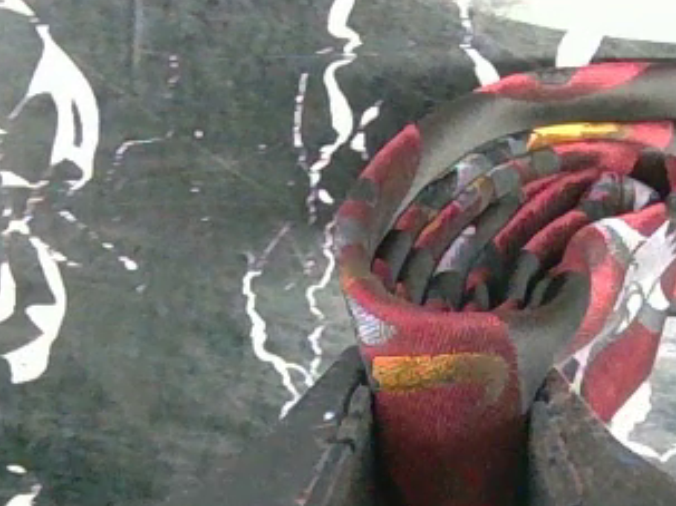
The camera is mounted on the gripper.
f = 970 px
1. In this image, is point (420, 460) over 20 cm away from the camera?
no
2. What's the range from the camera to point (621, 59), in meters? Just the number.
0.190
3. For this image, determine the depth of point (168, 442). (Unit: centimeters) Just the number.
23.5
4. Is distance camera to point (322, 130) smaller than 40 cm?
yes
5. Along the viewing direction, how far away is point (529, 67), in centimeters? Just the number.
19.2
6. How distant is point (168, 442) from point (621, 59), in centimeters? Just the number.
13.6
